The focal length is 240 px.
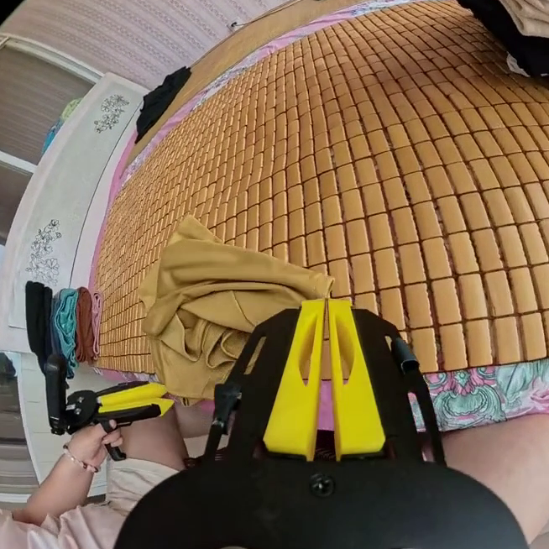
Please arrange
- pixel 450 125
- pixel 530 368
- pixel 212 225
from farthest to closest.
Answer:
pixel 212 225 → pixel 450 125 → pixel 530 368

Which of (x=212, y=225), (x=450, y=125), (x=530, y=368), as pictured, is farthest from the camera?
(x=212, y=225)

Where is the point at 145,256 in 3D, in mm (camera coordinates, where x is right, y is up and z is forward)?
(-290, 45, 498)

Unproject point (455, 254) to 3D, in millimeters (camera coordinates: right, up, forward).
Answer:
(140, 20, 149)

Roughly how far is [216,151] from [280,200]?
0.255 m

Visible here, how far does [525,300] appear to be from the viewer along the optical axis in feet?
0.348

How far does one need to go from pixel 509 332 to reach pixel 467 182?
13.3cm

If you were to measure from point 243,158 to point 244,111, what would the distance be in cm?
15.1

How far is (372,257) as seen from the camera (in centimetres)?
19.5

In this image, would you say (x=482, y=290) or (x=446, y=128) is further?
(x=446, y=128)

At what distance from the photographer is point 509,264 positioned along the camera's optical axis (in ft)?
0.392

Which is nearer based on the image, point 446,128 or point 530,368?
point 530,368

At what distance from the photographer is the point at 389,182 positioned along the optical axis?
20.1 cm

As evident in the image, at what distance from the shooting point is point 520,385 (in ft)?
0.313

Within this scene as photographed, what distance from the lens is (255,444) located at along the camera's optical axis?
0.176 ft

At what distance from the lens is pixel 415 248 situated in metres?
0.171

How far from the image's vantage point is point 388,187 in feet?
0.656

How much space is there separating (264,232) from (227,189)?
5.44 inches

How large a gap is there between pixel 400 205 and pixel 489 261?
9.2cm

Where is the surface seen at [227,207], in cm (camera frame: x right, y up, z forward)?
(-7.2, 9.9, 34.8)

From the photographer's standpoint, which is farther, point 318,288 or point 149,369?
point 149,369

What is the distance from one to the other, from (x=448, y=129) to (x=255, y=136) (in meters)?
0.297

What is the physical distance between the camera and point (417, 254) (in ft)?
0.553
